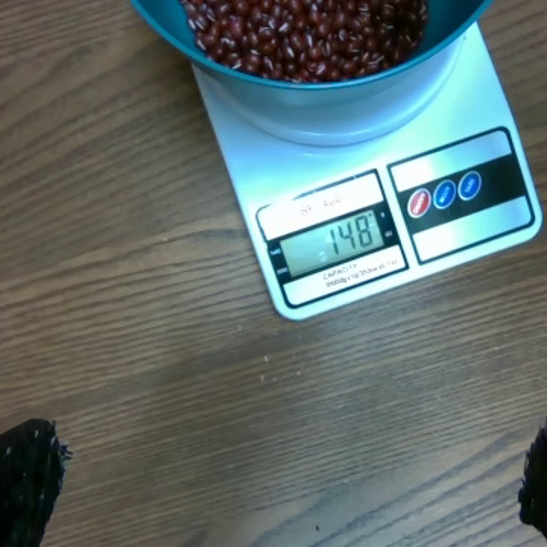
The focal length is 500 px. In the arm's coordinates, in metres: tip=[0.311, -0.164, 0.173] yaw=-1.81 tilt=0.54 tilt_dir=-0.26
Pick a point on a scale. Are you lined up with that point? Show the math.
Scale: pixel (473, 114)
Spot straight below the gripper: (295, 364)
Offset right in the picture ~ 0.092 m
Offset up in the picture ~ 0.134 m
Picture right, in the arm's axes = (cos(yaw), sin(yaw)) = (cos(-1.81), sin(-1.81)) = (-0.237, -0.972)
Picture up, in the arm's axes = (-sin(yaw), cos(yaw)) = (0.972, -0.237)
Move = offset right * picture right + offset up * picture up = 0.092 * (-0.237, -0.972) + 0.134 * (0.972, -0.237) = (0.108, -0.121) m
Goal = tip + move = (0.311, -0.164) + (0.108, -0.121) = (0.419, -0.285) m
Length of the move = sqrt(0.108**2 + (-0.121)**2) = 0.162 m
Lined up (within 0.02 m)? 0.162 >= 0.02, so no
